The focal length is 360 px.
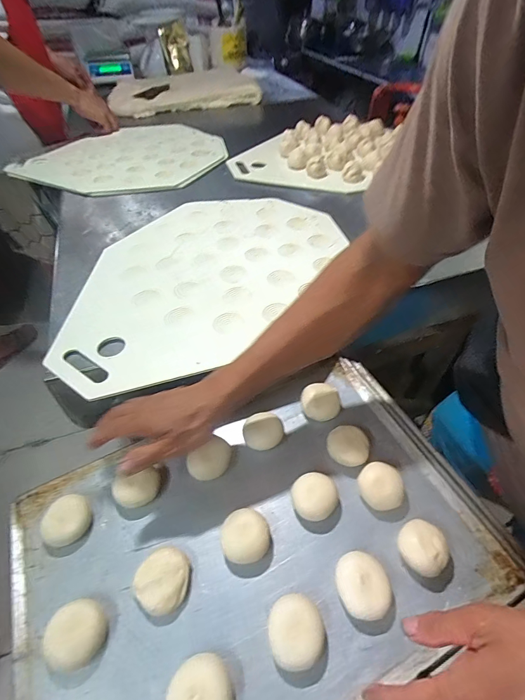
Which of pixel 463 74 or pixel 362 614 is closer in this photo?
pixel 463 74

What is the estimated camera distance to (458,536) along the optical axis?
374mm

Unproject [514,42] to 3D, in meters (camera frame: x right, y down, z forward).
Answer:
(0.111, -0.136, 0.158)

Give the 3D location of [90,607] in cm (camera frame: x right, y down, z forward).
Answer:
(-16.0, 23.9, 33.2)

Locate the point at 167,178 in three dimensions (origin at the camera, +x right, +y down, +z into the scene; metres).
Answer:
(-0.213, -0.383, 0.798)

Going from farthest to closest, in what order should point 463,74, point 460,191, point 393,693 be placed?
point 393,693, point 460,191, point 463,74

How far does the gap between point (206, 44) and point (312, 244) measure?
4.463ft

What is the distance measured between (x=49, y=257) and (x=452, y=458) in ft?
3.706

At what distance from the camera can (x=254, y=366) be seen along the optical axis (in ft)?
1.209

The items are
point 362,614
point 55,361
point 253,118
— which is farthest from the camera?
point 253,118

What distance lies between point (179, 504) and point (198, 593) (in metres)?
0.091

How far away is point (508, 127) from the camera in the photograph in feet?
0.584

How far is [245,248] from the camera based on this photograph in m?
0.613

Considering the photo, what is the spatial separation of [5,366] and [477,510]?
158.0 cm

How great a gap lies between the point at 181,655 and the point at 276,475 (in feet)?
0.607

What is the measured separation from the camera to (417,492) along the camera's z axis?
404mm

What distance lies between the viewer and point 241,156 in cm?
86.0

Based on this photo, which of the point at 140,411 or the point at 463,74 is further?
the point at 140,411

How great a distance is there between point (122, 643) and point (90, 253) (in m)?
0.553

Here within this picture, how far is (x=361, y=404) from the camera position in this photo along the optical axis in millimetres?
481

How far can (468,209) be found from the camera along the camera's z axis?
0.238 m

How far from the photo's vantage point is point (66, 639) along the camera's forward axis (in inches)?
12.23

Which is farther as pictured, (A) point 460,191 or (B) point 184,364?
(B) point 184,364
